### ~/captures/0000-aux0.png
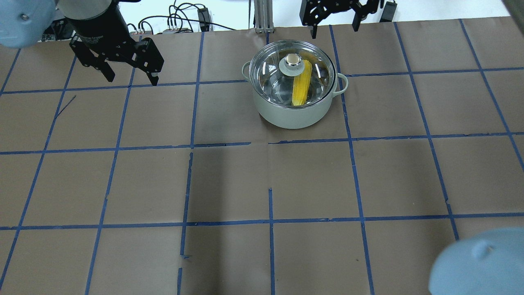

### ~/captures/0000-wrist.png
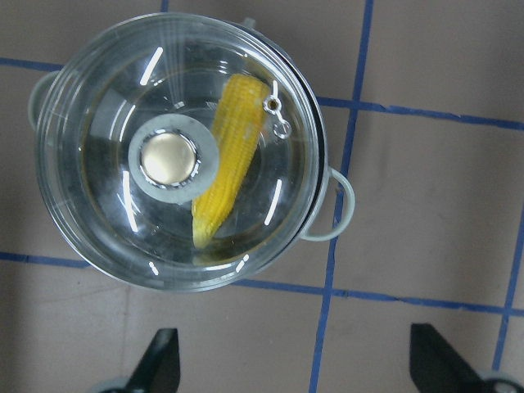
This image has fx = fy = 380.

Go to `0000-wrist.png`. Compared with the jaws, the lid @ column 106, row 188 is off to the left.
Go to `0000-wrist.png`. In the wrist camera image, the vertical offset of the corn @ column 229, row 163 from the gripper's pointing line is 7 centimetres up.
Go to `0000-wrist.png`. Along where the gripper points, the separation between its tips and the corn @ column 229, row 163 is 22 centimetres.
